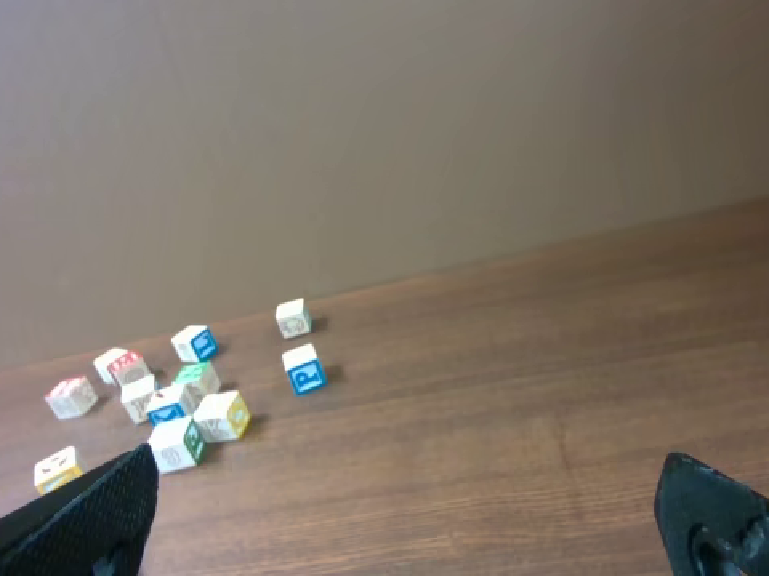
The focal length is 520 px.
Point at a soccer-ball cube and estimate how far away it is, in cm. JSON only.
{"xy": [71, 399], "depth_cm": 52.7}
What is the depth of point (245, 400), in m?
0.48
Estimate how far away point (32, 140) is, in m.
0.57
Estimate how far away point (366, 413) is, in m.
0.42
